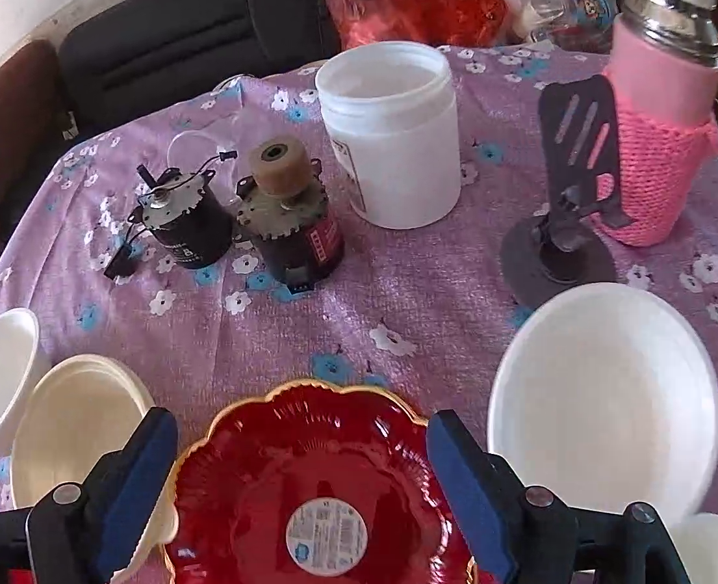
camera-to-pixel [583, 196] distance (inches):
8.0
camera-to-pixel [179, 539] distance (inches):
6.6
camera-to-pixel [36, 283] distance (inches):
14.0
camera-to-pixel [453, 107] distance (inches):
9.3
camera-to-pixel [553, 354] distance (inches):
7.7
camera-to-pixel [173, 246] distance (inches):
11.4
